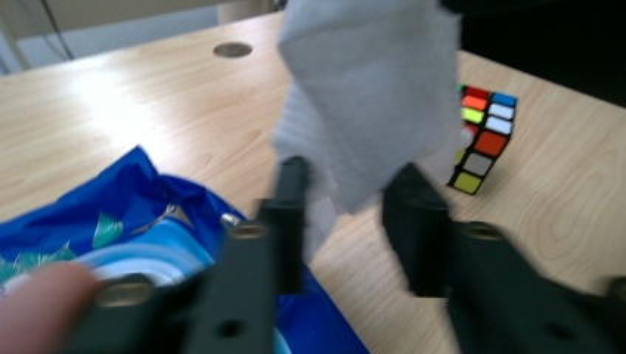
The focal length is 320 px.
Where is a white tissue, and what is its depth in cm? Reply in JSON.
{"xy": [371, 120], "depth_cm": 10.9}
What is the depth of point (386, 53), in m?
0.095
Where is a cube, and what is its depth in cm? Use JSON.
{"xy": [487, 106], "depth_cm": 22.4}
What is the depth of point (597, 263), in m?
0.202
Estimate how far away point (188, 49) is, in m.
0.403
